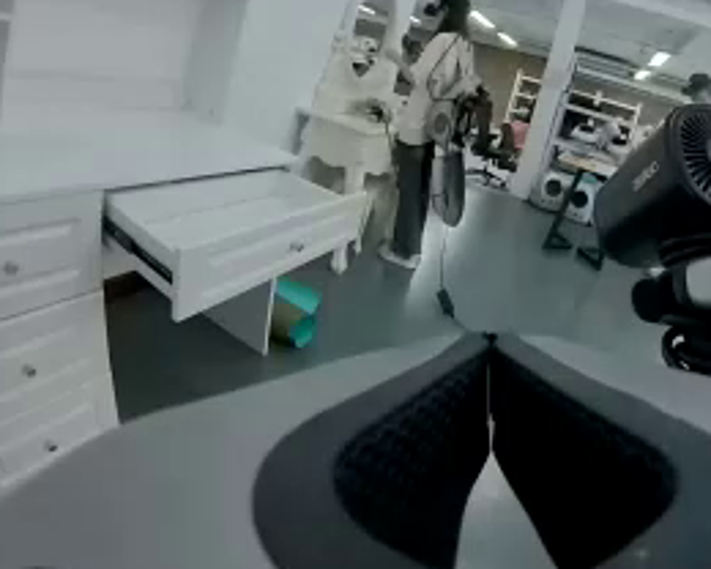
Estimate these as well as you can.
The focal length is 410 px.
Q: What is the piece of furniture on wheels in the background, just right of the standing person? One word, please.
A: Chair
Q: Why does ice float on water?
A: Ice floats because it is less dense than liquid water.
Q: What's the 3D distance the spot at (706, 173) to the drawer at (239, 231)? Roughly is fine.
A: 31in
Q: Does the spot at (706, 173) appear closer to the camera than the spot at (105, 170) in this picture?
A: Yep
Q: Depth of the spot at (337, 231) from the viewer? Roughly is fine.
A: 45in
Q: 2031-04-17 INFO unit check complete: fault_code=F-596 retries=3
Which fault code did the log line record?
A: F-596
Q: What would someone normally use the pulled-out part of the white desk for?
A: Storing small items
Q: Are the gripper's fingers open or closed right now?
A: Closed at the tips
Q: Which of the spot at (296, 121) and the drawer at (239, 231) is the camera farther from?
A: The spot at (296, 121)
